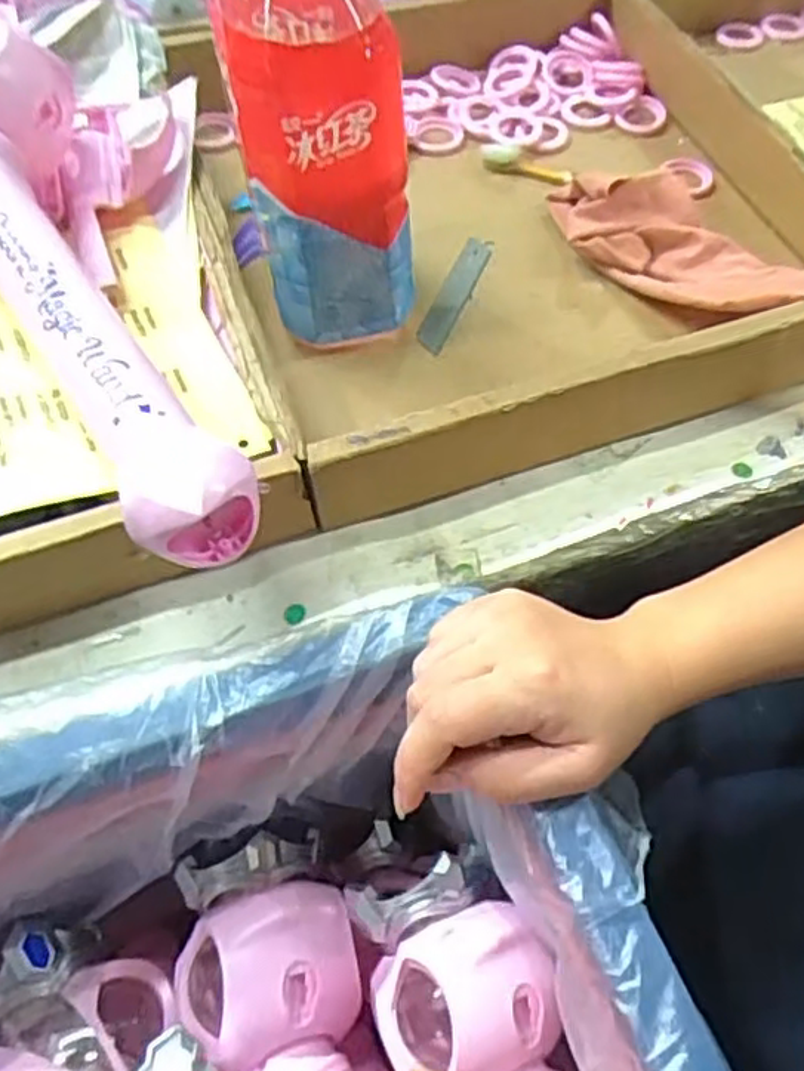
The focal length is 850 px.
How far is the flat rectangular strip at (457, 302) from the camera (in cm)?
51.1
